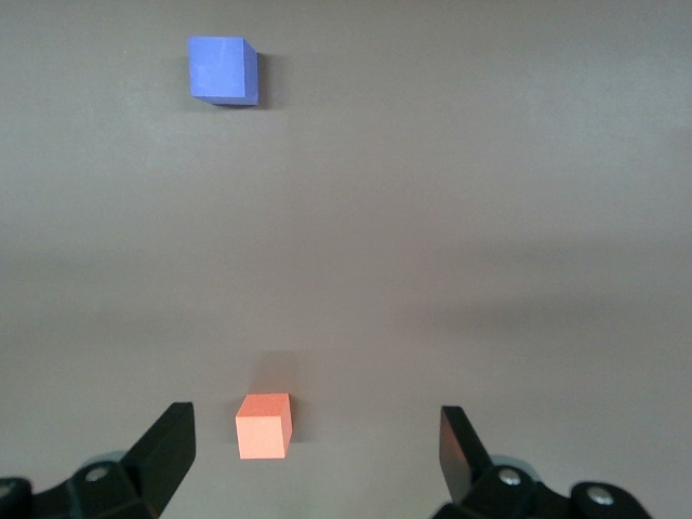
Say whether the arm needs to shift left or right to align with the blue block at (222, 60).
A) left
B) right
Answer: A) left
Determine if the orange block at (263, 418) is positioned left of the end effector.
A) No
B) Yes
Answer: B) Yes
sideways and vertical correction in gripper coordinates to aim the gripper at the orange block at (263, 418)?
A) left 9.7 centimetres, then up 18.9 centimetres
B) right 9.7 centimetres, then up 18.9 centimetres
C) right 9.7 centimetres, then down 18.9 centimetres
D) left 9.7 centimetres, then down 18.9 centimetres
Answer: D) left 9.7 centimetres, then down 18.9 centimetres
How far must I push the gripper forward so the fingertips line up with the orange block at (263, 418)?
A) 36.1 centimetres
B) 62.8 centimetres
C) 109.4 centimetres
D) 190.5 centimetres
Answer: A) 36.1 centimetres
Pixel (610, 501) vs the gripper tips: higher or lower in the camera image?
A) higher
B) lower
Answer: B) lower
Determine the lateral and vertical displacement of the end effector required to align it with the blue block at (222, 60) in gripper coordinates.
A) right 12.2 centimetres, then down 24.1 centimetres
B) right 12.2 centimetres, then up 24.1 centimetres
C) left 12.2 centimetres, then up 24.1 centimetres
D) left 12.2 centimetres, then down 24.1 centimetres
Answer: C) left 12.2 centimetres, then up 24.1 centimetres
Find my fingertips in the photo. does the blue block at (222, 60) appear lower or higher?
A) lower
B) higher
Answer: B) higher
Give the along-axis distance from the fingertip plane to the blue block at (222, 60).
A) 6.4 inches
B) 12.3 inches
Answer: B) 12.3 inches
